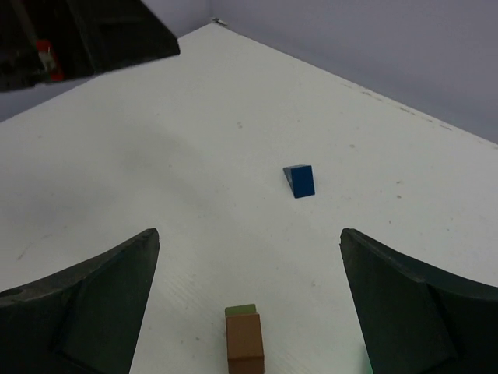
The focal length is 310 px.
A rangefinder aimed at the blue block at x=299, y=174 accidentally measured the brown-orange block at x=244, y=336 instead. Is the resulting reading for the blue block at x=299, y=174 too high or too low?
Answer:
too low
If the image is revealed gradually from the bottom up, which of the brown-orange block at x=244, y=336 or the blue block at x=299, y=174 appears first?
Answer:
the brown-orange block
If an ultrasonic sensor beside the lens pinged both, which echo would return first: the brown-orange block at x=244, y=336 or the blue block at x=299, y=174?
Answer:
the brown-orange block
